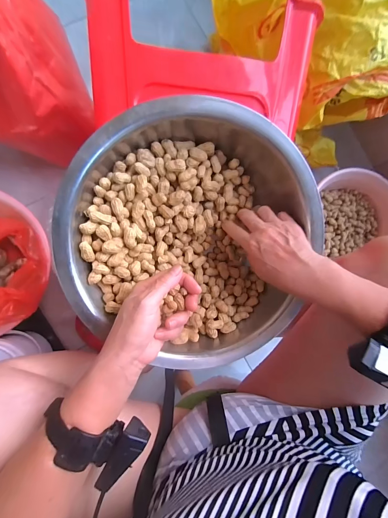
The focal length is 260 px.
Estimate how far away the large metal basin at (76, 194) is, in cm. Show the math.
Edges: (51, 232), (324, 232)
True span ≈ 38.5 cm
Span in pixels = 324 − 51 = 273 px
Distance from the camera = focal length × true span ÷ span in pixels = 260 × 38.5 ÷ 273 = 36.7 cm
